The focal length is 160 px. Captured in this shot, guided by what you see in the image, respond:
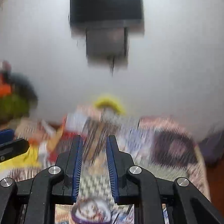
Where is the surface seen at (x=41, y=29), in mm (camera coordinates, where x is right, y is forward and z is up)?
(-810, 1511, 974)

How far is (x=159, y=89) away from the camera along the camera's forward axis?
1.520m

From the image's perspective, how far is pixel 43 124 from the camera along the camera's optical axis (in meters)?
1.162

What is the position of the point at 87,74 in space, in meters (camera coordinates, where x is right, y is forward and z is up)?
(-0.255, 1.610, 0.395)

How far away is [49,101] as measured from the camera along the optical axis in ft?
5.906

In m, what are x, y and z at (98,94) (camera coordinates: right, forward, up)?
(-0.141, 1.662, 0.185)

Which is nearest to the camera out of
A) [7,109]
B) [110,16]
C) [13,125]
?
[13,125]

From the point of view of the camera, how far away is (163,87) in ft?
4.942

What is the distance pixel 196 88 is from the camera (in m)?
1.438

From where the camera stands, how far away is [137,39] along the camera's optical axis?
1.394 metres

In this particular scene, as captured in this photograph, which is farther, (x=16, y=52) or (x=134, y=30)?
(x=16, y=52)

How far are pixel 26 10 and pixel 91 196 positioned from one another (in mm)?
2102

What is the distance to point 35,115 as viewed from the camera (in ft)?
6.287

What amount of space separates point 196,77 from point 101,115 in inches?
42.29

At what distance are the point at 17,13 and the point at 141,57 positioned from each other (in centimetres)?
170.7

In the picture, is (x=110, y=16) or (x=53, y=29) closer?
(x=110, y=16)

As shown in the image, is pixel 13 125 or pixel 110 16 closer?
pixel 13 125

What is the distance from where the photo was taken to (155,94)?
1.551 metres

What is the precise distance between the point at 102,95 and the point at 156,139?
3.119 ft

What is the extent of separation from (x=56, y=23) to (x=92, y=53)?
59.2 centimetres

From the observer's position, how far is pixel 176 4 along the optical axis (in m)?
1.184

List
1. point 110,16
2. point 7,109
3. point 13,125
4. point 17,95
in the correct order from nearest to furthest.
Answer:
point 13,125 → point 110,16 → point 7,109 → point 17,95

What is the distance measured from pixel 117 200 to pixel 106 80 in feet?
5.152
